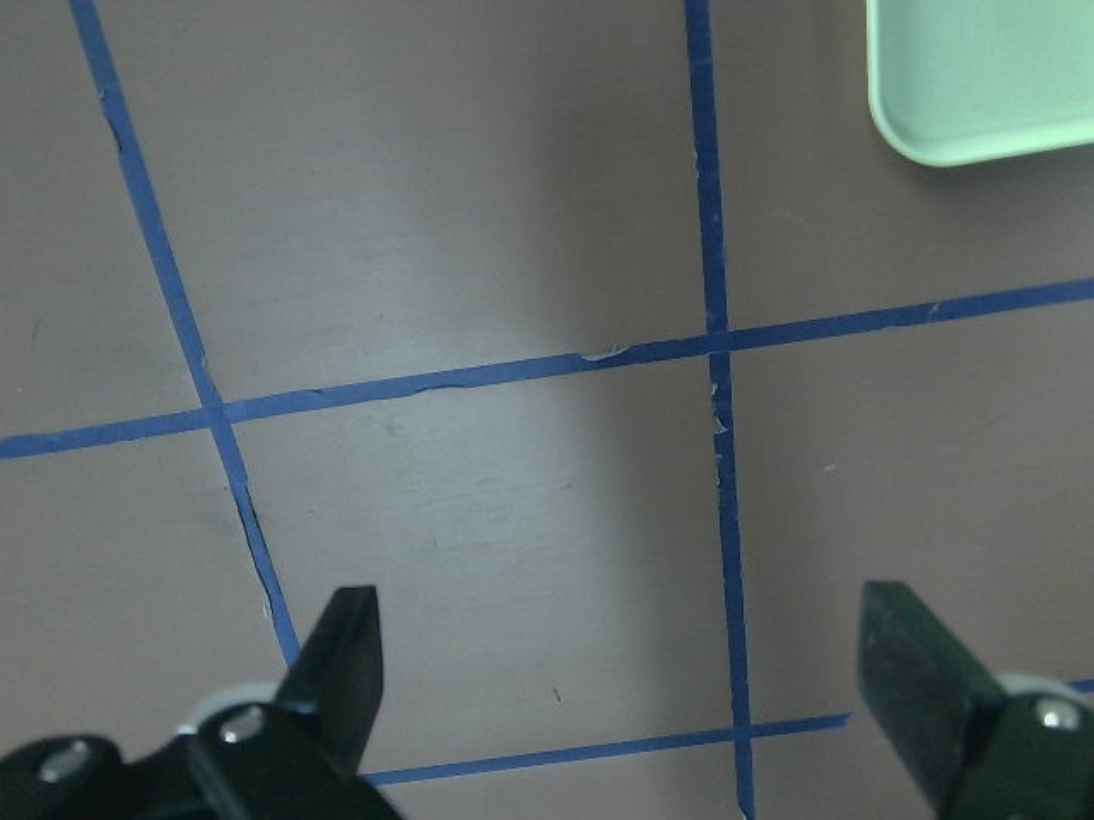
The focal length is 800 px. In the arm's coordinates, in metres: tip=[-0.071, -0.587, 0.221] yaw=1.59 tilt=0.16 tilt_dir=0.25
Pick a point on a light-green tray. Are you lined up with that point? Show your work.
Light-green tray: pixel (978, 81)
Spot straight below the gripper: (578, 319)
Gap right in the picture ~ 0.168 m
Gap up in the picture ~ 0.099 m
Picture right, in the arm's axes = (cos(yaw), sin(yaw)) = (cos(1.59), sin(1.59)) = (-0.019, 1.000)
Picture up, in the arm's axes = (-sin(yaw), cos(yaw)) = (-1.000, -0.019)
Move = gap right * picture right + gap up * picture up = 0.168 * (-0.019, 1.000) + 0.099 * (-1.000, -0.019) = (-0.102, 0.166) m
New position = tip + move = (-0.071, -0.587) + (-0.102, 0.166) = (-0.173, -0.421) m
Distance to move = sqrt((-0.102)**2 + 0.166**2) = 0.195 m
Lined up (within 0.02 m)? 0.195 >= 0.02, so no
